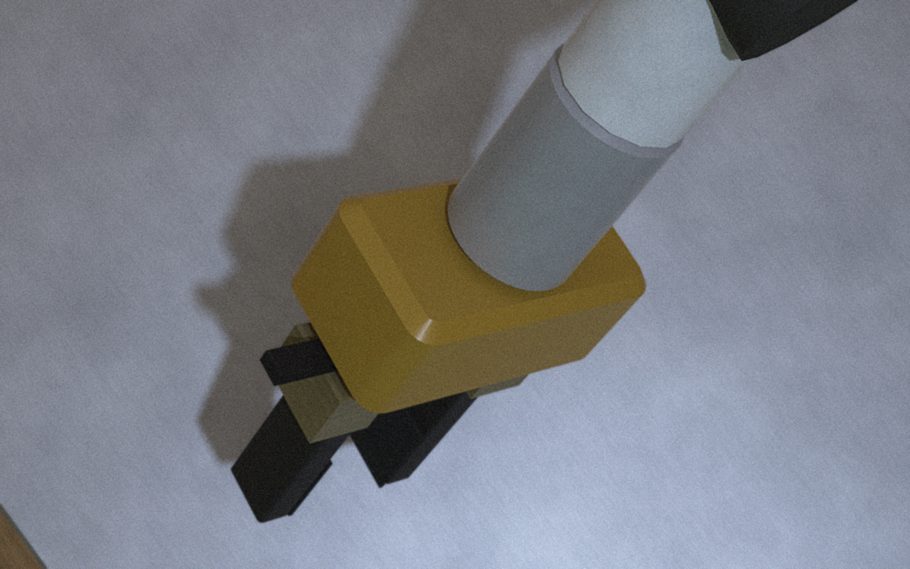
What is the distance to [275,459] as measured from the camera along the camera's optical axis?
0.540m

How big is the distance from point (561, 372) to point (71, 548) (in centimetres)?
22.1

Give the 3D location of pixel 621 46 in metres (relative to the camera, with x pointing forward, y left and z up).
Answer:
(0.415, -0.043, 0.061)

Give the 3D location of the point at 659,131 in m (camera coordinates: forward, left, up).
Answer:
(0.429, -0.054, 0.040)

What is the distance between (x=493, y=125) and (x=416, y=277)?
0.870ft

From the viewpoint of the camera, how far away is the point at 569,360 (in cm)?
52.8

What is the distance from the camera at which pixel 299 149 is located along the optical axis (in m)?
0.708

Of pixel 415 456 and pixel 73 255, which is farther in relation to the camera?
pixel 73 255

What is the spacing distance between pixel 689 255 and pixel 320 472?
23.6 cm

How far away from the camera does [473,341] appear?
0.466 meters

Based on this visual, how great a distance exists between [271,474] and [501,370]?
0.095 meters

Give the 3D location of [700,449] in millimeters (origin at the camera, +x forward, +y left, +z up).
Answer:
(700, -106, -71)

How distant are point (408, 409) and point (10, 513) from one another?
20.8 centimetres

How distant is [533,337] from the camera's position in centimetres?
49.0

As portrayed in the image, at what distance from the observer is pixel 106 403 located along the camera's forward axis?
2.258ft

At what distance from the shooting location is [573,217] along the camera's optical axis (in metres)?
0.451

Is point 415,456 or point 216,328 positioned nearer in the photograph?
point 415,456

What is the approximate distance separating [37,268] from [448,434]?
19.1 cm

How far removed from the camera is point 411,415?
57.1cm

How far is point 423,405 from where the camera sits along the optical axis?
0.567 meters
